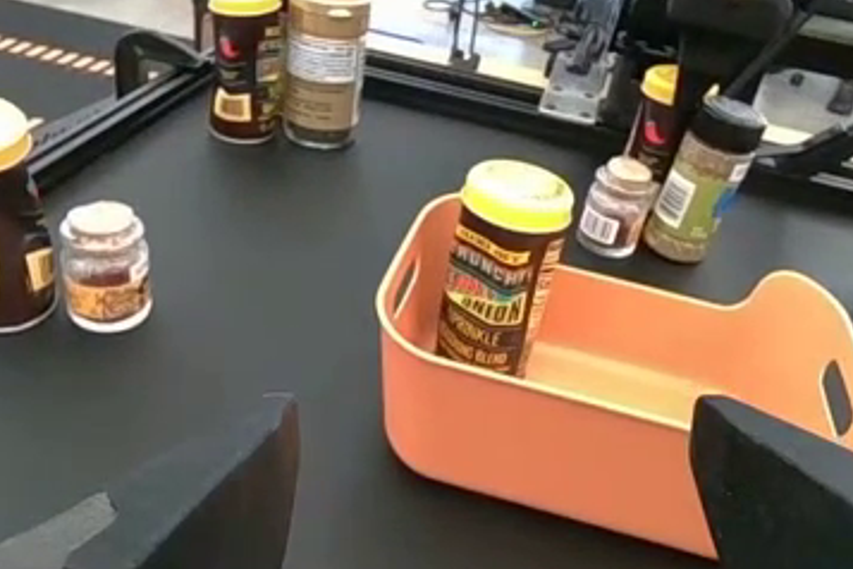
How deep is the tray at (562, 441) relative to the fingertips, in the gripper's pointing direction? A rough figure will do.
Approx. 16 cm
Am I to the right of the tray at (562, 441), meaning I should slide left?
No
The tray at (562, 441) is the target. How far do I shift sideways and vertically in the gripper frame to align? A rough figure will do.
4 cm right; 9 cm down
